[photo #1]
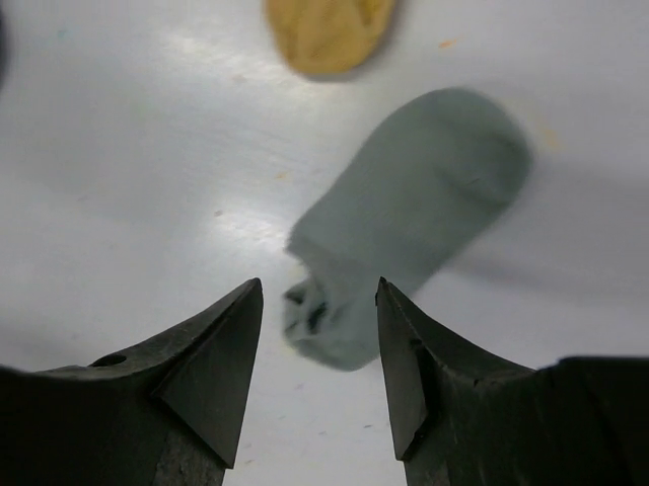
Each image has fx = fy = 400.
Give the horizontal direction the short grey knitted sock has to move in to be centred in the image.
left

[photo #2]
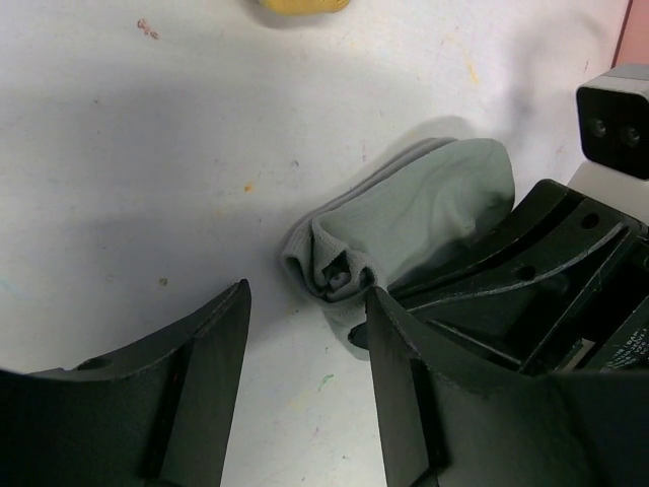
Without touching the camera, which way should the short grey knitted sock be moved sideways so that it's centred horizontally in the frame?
left

